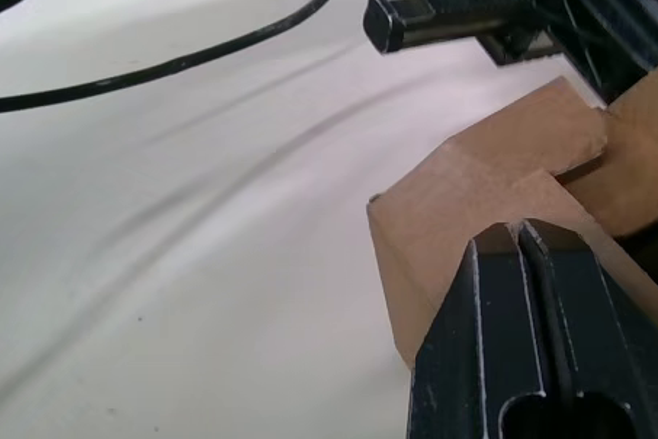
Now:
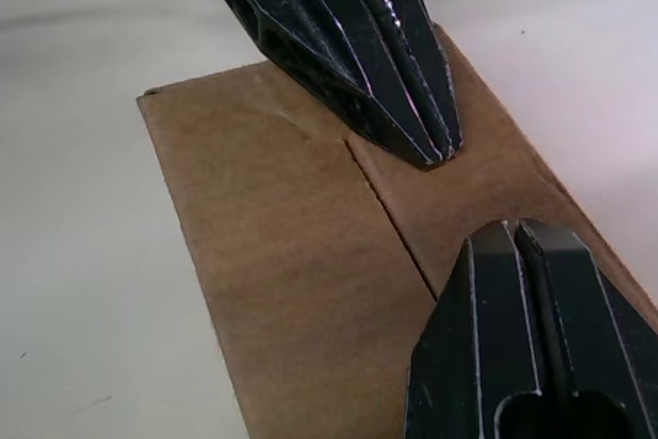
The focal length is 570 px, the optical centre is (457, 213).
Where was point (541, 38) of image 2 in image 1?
hidden
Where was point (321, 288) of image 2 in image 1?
hidden
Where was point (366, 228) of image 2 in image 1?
hidden
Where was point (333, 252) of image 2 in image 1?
hidden
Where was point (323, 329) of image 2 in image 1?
hidden
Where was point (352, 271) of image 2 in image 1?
hidden
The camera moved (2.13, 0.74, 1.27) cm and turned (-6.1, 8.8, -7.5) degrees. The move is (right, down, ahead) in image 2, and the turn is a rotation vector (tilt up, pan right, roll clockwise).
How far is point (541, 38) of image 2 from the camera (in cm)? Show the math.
Match in image 1: hidden, so can't triangulate
Depth by eye: about 23.1 cm
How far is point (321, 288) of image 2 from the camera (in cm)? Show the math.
Match in image 1: hidden, so can't triangulate
Depth by eye: about 9.8 cm
